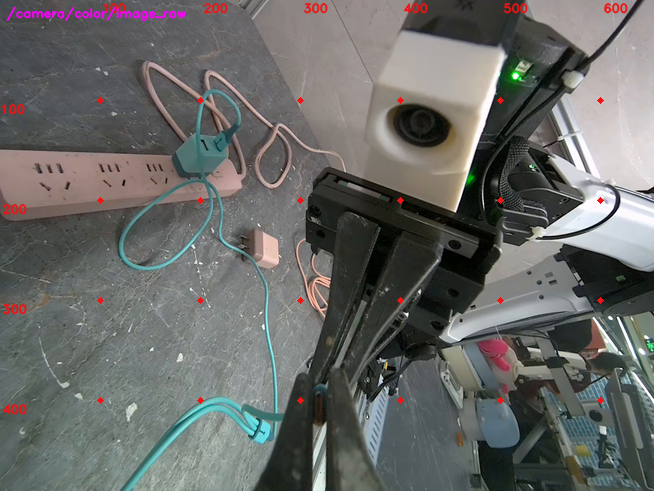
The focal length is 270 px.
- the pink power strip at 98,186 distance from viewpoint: 9.1 inches
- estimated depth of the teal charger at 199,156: 11.0 inches
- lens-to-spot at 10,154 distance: 7.5 inches
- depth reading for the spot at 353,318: 4.4 inches
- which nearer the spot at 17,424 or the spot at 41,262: the spot at 17,424
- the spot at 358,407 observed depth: 17.9 inches
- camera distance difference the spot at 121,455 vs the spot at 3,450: 1.7 inches
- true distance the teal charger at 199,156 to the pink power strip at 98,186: 3.6 inches
